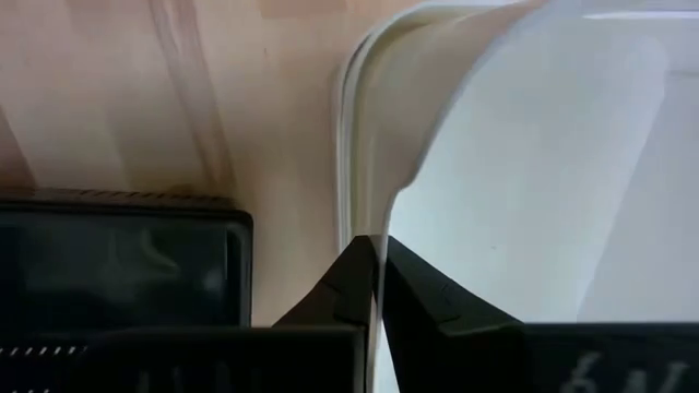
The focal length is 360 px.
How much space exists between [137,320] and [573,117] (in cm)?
28.1

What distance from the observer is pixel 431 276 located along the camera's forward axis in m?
0.077

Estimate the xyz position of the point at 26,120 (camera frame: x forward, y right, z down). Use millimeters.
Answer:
(189, -171, -40)

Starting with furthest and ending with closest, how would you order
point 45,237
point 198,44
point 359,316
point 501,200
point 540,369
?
point 501,200 > point 198,44 > point 45,237 > point 359,316 > point 540,369

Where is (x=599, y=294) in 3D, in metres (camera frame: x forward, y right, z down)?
(0.269, 0.192, 0.076)

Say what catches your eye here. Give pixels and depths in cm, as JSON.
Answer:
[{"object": "top white basket", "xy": [524, 142], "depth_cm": 22.0}]

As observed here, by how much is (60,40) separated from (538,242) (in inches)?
11.98

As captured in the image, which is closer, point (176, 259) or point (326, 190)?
point (176, 259)

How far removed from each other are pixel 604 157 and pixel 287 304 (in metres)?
0.240

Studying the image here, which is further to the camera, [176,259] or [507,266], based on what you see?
[507,266]

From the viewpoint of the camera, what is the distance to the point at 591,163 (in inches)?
9.32

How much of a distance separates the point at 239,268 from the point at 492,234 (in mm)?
156

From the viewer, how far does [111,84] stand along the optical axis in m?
0.191

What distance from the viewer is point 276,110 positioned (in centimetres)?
21.1

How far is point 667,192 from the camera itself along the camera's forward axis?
0.261 meters

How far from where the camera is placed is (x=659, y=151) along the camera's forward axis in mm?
248

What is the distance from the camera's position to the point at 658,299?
0.946 ft

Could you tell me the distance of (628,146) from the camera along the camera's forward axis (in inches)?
9.46
